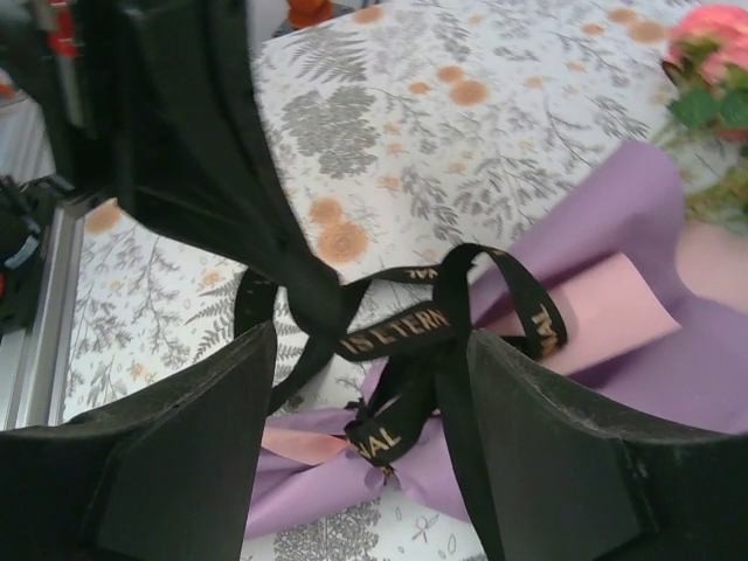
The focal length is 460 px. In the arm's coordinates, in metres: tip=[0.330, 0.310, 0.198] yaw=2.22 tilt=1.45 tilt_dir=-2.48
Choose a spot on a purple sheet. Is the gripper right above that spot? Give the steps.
Purple sheet: pixel (686, 379)
Where the gripper would land: (405, 430)
Offset right in the image ≈ 0.154 m
Offset up in the image ≈ 0.025 m
Image right, in the arm's axes = (cos(yaw), sin(yaw)) = (cos(2.22), sin(2.22)) = (-0.605, 0.797)
Image up, in the arm's axes = (-sin(yaw), cos(yaw)) = (-0.797, -0.605)
Move = offset right × image right + offset up × image up = 0.154 × (-0.605, 0.797) + 0.025 × (-0.797, -0.605) = (-0.113, 0.108) m
New position = tip + move = (0.330, 0.310) + (-0.113, 0.108) = (0.217, 0.418) m
Length of the move = √((-0.113)² + 0.108²) = 0.156 m
Lined up (within 0.02 m)? 0.156 ≥ 0.02, so no
